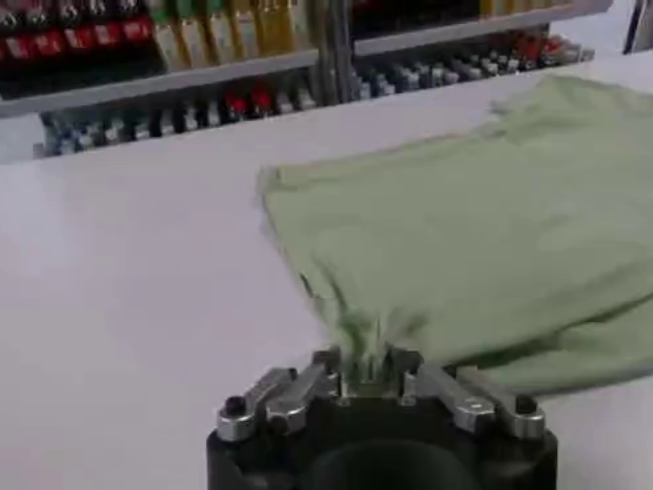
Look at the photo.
Camera-wise, the shirt @ (x=552, y=227) or the point at (x=44, y=262), which is closer?
The shirt @ (x=552, y=227).
Roughly how far is the point at (x=85, y=461) from the point at (x=44, y=262) in the actual scene?
9.4 in.
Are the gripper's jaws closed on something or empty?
Closed on something
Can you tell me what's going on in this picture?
A robot gripper is pinching the corner of a pale green piece of fabric lying on a white table, with shelves of bottles in the background.
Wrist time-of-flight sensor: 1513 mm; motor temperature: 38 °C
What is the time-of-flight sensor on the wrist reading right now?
The wrist time-of-flight sensor reads 1513 mm.
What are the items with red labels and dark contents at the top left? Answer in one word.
Bottles
Is the point at (x=85, y=461) at a shallower depth than the point at (x=148, y=197)?
Yep.
How far is the point at (x=24, y=466) from where the picture was taken?
10.3 in.
